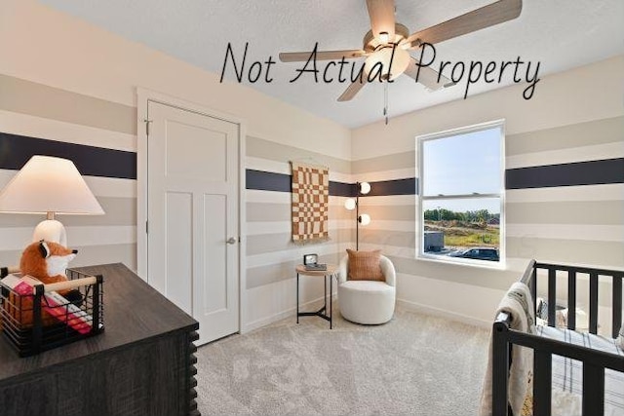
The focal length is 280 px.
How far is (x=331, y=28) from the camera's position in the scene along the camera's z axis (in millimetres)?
1907

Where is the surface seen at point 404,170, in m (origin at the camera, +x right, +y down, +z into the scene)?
(1.16, -0.48, 3.57)

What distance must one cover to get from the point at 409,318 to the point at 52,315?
10.5 ft

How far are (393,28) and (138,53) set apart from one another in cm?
186

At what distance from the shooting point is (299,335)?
2.74 metres

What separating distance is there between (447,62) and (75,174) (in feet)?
8.61

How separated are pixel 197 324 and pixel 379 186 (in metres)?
3.30

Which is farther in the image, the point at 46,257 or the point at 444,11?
the point at 444,11

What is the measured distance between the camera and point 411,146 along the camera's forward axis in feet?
11.5

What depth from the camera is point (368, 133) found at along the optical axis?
3936 millimetres

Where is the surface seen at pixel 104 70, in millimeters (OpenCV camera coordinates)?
(-1440, -955, 1978)

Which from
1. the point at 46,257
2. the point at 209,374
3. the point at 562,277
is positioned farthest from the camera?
the point at 562,277

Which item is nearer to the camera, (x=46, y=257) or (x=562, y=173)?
(x=46, y=257)

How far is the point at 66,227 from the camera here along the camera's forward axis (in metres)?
1.82

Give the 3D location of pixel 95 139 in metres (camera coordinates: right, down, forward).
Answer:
(-1.47, -0.46, 1.93)

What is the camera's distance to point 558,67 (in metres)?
2.43

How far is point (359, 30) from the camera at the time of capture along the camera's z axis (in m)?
1.92

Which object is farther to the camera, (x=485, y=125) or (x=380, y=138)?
(x=380, y=138)

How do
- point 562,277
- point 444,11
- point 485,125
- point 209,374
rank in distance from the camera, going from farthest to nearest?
point 485,125
point 562,277
point 209,374
point 444,11

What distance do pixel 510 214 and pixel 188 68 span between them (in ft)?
10.7

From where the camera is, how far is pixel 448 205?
327cm

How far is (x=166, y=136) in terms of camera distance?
2.29m

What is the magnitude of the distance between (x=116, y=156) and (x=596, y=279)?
130 inches
